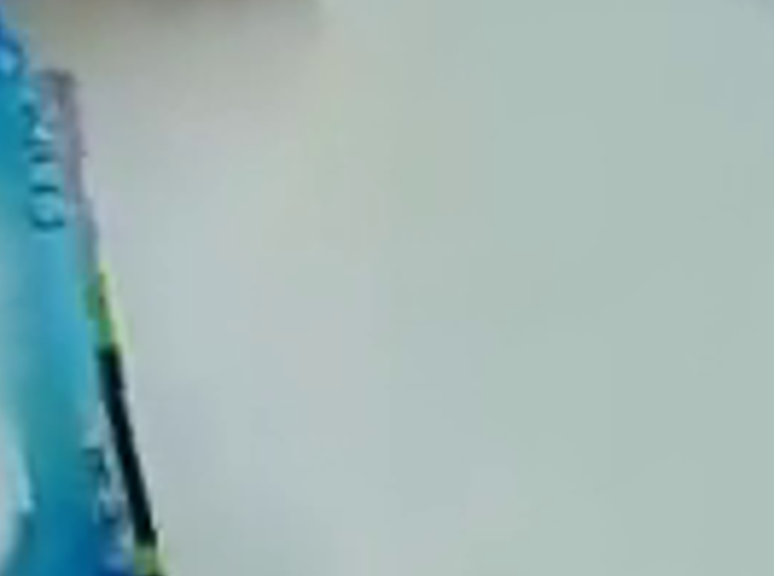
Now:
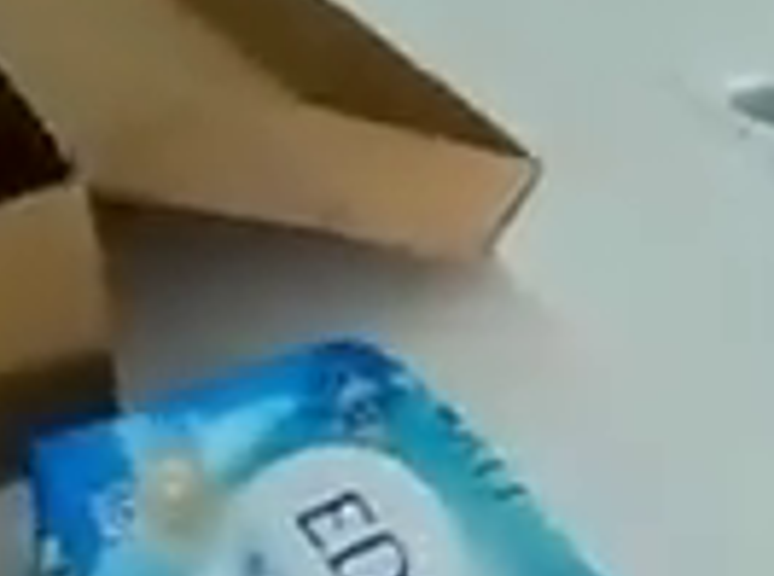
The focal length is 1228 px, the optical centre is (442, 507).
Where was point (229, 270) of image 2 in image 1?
out of view
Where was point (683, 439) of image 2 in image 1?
[395, 233]
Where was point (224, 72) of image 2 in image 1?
out of view
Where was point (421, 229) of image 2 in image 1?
out of view
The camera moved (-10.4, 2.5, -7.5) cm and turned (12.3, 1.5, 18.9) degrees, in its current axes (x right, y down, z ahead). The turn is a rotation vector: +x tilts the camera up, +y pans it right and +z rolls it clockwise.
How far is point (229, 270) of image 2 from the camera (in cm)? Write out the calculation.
Same point in image 1: out of view, so can't triangulate
Depth by eye ≈ 41.2 cm
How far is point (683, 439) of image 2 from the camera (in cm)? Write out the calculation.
Same point in image 1: (395, 233)
Lens distortion: small
Corrected for the turn = (395, 233) rotated by (-12.3, -1.5, -18.9) degrees = (323, 531)
Disparity in x = 323 - 683 = -360 px
Pixels from centre = 323 - 442 = -119 px
Depth = (focal length × move right - pixels from centre × move ahead) / disparity = (1228 × (-10.4) - (-119) × (-7.5)) / (-360) = (-12771.2 - 892.5) / (-360) = -13663.7 / (-360) = 38.0 cm
